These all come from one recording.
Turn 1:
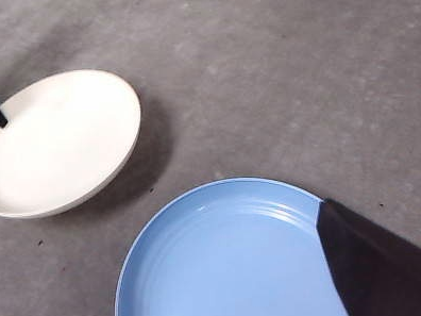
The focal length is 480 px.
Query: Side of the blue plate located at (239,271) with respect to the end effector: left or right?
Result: Easy: right.
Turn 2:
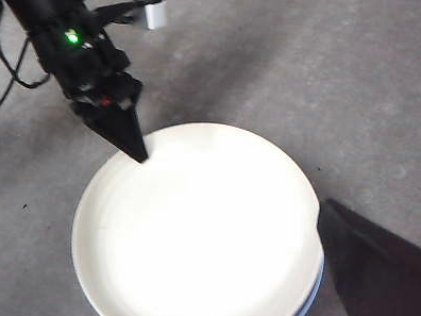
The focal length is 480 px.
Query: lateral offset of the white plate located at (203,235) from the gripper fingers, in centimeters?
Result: Should be 5.5cm to the right.
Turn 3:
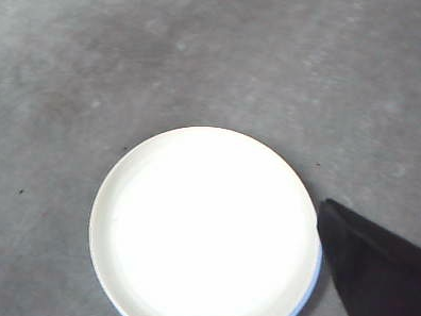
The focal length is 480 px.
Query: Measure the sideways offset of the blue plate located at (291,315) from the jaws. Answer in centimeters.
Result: Close to 11.9cm to the right.
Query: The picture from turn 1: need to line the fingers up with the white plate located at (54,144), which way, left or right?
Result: Left, no doubt.
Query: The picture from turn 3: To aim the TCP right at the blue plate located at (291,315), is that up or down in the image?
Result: The answer is down.
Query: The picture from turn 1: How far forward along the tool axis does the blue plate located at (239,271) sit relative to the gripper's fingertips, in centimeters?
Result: Approx. 20.8cm.
